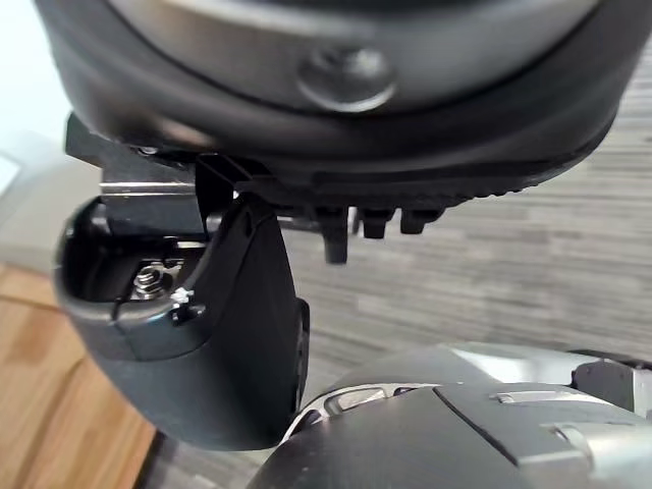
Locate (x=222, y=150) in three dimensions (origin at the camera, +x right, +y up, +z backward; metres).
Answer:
(-0.018, 0.016, -0.050)

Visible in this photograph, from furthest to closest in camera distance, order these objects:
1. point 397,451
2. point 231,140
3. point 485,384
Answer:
point 485,384
point 397,451
point 231,140

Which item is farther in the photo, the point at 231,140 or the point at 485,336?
the point at 485,336

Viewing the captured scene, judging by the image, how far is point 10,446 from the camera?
0.490 metres

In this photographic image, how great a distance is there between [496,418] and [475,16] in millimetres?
99

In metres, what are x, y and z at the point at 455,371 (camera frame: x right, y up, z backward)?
(0.070, -0.070, -0.176)

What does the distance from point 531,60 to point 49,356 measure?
2.451 ft

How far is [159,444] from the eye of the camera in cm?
72.1

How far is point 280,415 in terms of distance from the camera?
3.07 inches

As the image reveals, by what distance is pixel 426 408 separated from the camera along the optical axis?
0.097 metres

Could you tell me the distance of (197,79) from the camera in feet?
0.140

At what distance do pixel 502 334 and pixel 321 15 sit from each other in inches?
24.48

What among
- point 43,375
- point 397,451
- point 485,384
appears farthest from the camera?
point 43,375

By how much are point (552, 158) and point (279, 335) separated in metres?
0.066

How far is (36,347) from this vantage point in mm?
509

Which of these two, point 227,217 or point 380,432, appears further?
point 380,432

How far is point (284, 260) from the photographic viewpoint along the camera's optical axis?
0.255 ft

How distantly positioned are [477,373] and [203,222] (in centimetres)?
18.4

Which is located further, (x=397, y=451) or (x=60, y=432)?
(x=60, y=432)

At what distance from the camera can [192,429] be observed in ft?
0.220

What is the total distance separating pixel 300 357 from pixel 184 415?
33 millimetres

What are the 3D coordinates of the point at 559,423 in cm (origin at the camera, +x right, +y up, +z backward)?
(8.6, -6.6, -11.5)

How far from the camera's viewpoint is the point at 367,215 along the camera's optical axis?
0.313 feet
